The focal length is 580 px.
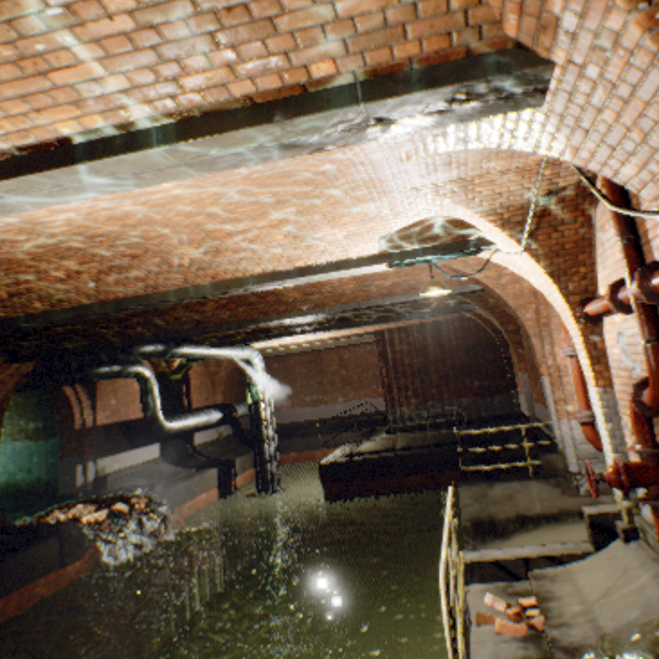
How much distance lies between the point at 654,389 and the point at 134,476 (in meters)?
19.8

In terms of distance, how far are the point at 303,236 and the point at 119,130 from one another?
4.10 metres

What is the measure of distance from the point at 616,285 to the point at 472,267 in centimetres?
573

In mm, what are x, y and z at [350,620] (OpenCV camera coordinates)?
(710, 9063, 19801)

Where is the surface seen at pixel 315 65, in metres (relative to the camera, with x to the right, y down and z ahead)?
(-0.07, -1.44, 2.96)

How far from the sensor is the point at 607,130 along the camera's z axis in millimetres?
3166

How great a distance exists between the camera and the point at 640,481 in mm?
6043

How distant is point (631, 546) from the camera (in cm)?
709

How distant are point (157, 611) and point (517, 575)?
14424mm

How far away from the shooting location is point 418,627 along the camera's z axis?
18888 millimetres

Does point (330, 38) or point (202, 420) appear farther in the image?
point (202, 420)

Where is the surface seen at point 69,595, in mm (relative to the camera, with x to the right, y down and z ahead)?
(-6264, 6271, 15194)

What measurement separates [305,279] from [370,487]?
13590mm

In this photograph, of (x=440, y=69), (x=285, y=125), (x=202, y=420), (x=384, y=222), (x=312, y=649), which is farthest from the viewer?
(x=202, y=420)

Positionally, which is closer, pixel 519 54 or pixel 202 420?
pixel 519 54

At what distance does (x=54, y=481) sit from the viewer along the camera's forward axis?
20405 millimetres

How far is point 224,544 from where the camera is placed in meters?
23.9

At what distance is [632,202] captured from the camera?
5229mm

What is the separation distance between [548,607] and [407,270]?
6547mm

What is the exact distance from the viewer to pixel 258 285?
8532mm

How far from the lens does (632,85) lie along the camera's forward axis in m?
2.63

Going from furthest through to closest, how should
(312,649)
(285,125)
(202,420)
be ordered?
(202,420), (312,649), (285,125)
